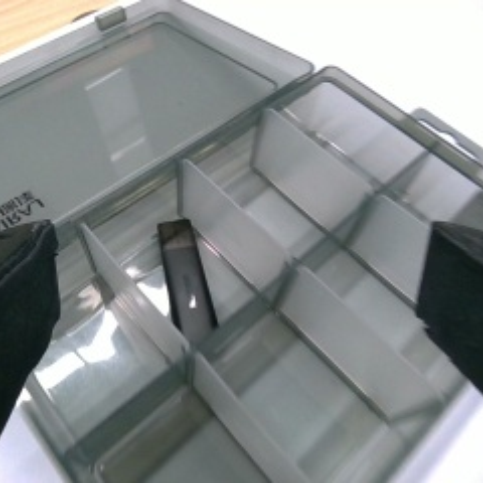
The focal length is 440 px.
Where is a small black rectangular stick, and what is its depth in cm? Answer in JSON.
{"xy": [192, 310], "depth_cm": 17.9}
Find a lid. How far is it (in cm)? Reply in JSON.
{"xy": [29, 137], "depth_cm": 22.9}
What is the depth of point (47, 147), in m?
0.23
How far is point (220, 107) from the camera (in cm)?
24.4
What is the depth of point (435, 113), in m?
0.26
